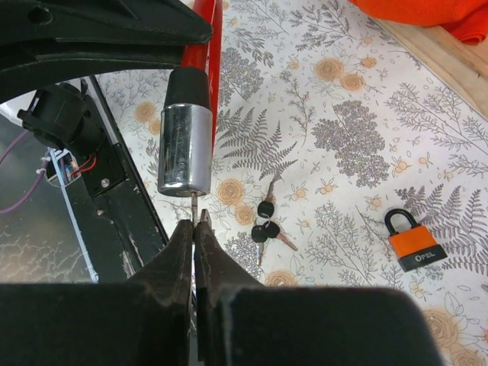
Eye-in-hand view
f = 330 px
Tip to tip, the cylinder at (185,133) measures about 0.043 meters.
Tip to tip, the orange padlock measures about 0.070 meters.
Width-wise, the cylinder at (185,133) comes in at 0.025 meters.
From the orange padlock at (418,252) to the key at (266,206) it is 0.184 meters.
The camera sees the orange padlock at a depth of 0.372 meters.
